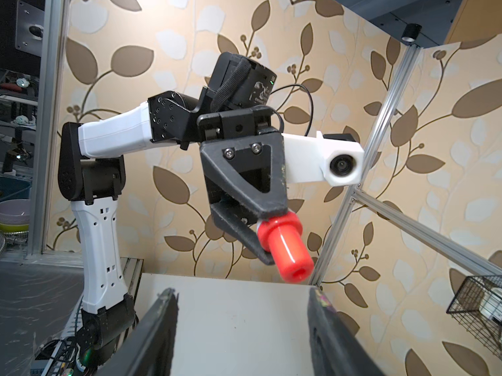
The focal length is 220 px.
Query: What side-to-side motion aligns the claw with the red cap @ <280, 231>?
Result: 0.8 inches right, approximately.
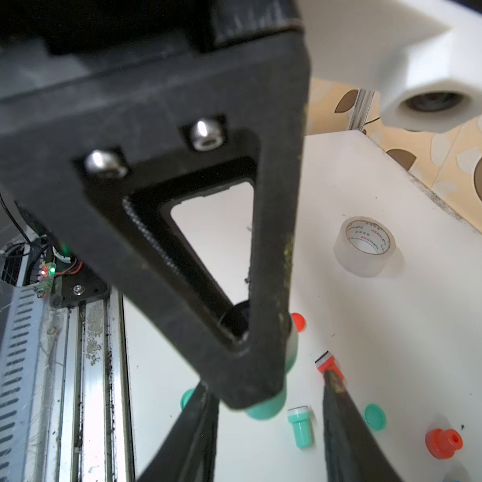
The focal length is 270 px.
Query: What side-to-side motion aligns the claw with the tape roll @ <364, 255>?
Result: 6.1 inches right, approximately.
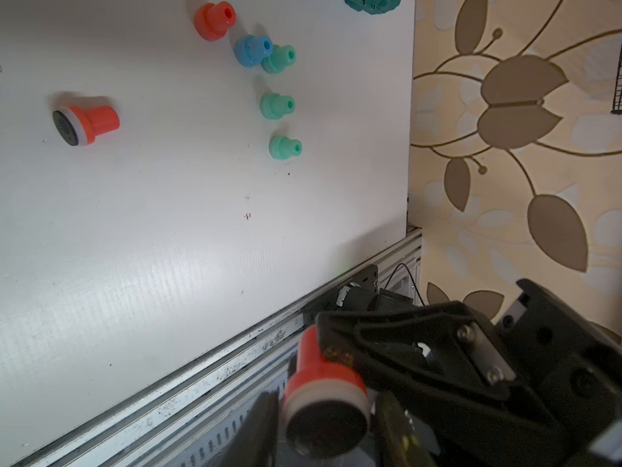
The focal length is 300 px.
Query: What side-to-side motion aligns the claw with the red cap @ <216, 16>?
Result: 3.8 inches left, approximately.
